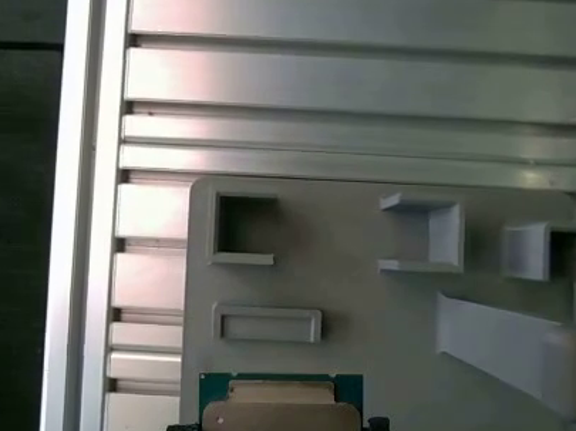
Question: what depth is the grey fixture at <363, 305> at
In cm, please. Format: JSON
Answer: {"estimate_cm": 31.8}

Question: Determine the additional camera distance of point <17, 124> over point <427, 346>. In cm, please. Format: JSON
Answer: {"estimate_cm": 83.8}

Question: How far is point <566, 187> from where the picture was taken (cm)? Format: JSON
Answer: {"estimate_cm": 33.7}

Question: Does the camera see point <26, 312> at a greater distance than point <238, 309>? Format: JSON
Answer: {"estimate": true}

